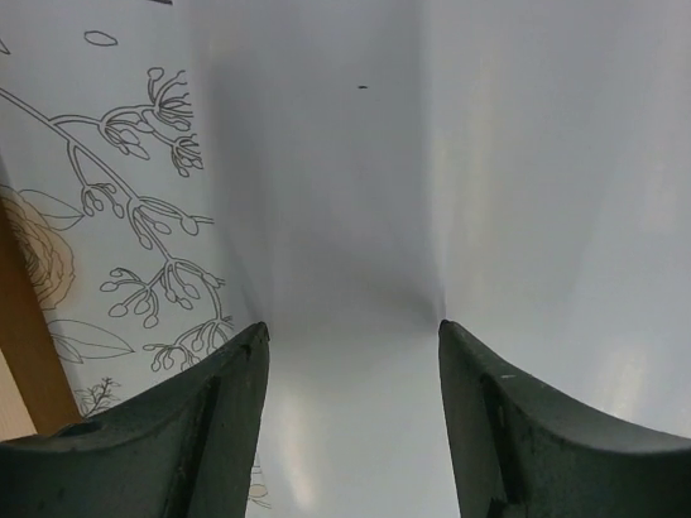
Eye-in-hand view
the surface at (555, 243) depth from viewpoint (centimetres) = 14
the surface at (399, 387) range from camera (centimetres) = 17
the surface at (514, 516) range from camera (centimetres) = 8
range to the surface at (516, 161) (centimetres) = 13
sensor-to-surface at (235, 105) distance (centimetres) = 12
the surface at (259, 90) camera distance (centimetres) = 12
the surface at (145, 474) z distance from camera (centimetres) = 6
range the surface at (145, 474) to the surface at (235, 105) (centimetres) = 9
